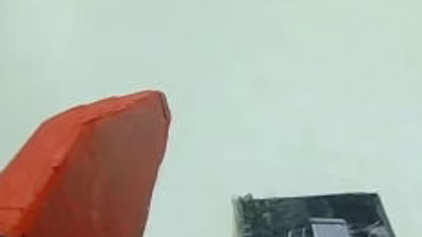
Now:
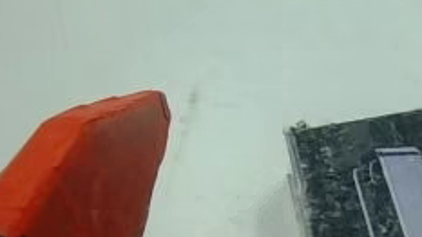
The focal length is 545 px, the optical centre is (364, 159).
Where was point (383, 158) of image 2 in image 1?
[314, 225]
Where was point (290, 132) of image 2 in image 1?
[238, 200]
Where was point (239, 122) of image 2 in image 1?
[191, 202]
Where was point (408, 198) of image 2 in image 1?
out of view
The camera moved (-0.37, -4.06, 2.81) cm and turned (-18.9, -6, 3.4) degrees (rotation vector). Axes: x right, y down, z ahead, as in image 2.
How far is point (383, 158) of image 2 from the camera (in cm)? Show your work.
Match in image 1: (314, 225)
Lens distortion: small
Without the rotation = (314, 225) rotated by (18.9, 6, -3.4) degrees = (370, 44)
Parallax in y = 44 - 158 = -114 px
Pixels from centre = 44 - 159 = -115 px
Depth = (focal length * move down - pixels from centre * move ahead) / parallax = (545 * (-4.06) - (-115) * 2.81) / (-114) = (-2212.7 - (-323.15)) / (-114) = -1889.55 / (-114) = 16.6 cm
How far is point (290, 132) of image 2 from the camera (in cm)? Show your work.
Match in image 1: (238, 200)
Lens distortion: small
Without the rotation = (238, 200) rotated by (18.9, 6, -3.4) degrees = (292, 24)
Parallax in y = 24 - 132 = -108 px
Pixels from centre = 24 - 159 = -135 px
Depth = (focal length * move down - pixels from centre * move ahead) / parallax = (545 * (-4.06) - (-135) * 2.81) / (-108) = (-2212.7 - (-379.35)) / (-108) = -1833.35 / (-108) = 17.0 cm
